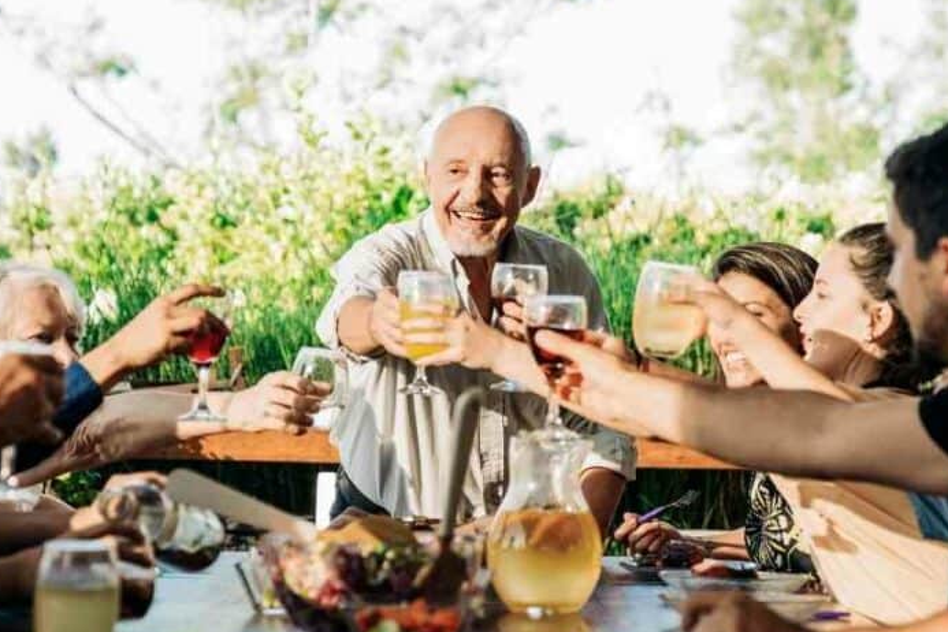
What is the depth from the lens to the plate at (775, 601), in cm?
279.1
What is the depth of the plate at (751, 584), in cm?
309.0
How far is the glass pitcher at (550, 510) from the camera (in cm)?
271.1
